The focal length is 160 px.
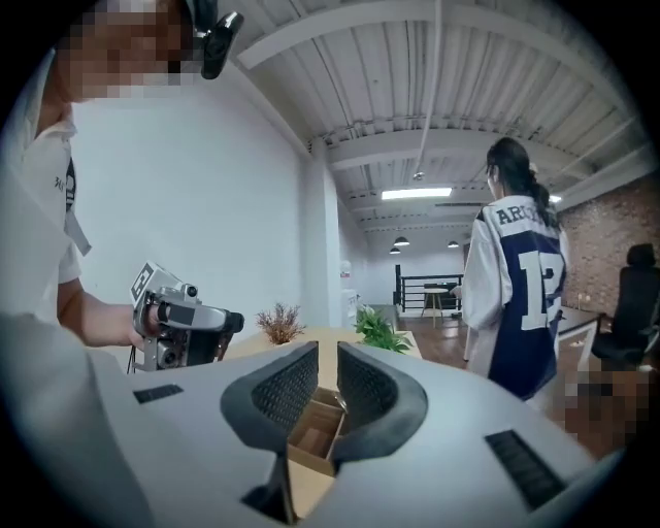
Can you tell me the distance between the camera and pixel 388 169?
7.997ft

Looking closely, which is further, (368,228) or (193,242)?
(368,228)

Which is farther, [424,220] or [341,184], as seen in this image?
[424,220]

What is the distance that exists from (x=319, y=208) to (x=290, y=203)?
36.9 cm

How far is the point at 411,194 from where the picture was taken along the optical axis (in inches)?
86.57

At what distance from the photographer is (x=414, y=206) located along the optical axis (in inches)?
147.96

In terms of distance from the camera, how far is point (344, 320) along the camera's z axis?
89.77 inches

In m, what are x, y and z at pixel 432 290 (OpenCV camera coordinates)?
(2.060, 0.494, 2.694)

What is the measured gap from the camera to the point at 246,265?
98.6 cm

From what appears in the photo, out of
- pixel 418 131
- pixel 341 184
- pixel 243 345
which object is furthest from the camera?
pixel 341 184

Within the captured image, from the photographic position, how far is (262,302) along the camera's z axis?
1.09 meters

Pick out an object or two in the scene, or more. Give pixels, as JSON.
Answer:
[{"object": "bystander", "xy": [516, 299]}]

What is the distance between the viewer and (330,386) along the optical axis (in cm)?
48.6

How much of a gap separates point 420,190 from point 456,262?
3.76 m

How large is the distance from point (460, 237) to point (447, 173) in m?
3.07

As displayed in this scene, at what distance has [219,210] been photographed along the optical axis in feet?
2.56

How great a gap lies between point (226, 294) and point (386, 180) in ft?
10.79

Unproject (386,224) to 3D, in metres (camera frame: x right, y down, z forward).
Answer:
(1.844, -1.276, 4.622)
